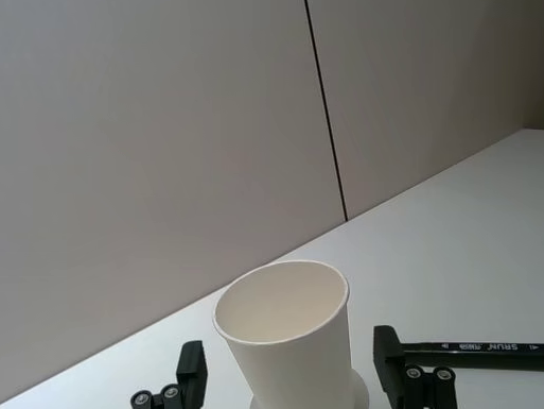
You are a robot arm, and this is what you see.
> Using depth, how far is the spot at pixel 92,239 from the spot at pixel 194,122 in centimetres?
15.8
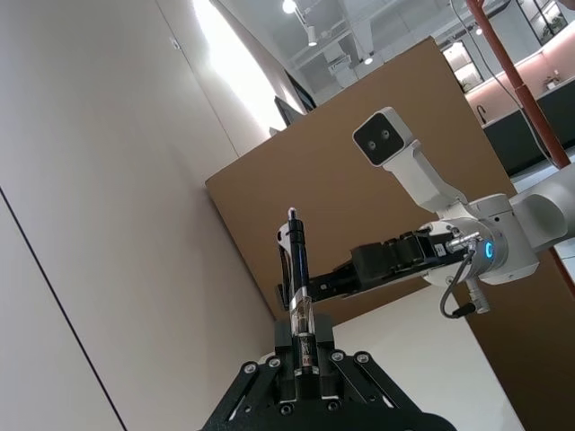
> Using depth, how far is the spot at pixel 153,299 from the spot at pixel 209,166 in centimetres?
41.6
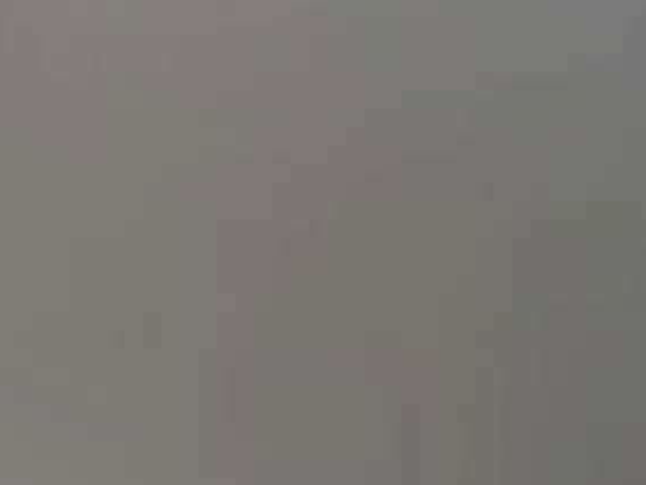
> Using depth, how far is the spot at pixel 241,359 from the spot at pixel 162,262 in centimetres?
6.3
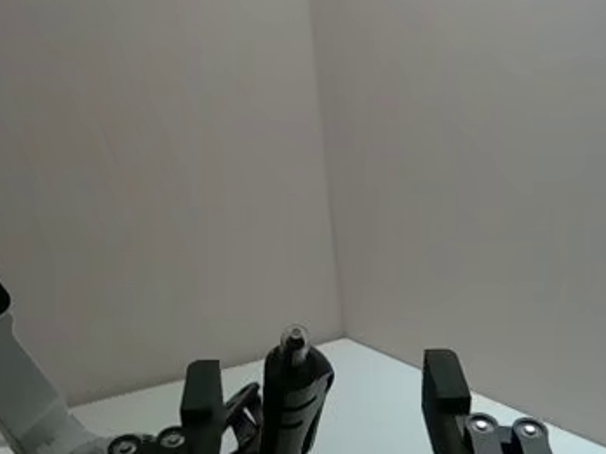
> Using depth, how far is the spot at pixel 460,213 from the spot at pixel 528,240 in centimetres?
9.4
